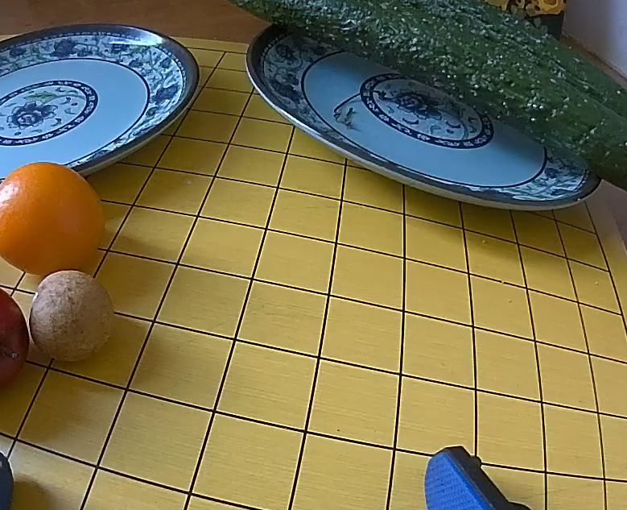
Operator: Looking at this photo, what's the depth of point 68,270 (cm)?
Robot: approx. 13.0 centimeters
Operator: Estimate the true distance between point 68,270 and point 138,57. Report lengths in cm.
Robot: approx. 14.4 centimeters
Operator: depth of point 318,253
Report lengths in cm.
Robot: approx. 16.1 centimeters
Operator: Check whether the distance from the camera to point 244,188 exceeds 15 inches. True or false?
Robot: false
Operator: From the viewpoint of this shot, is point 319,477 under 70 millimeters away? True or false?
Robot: false
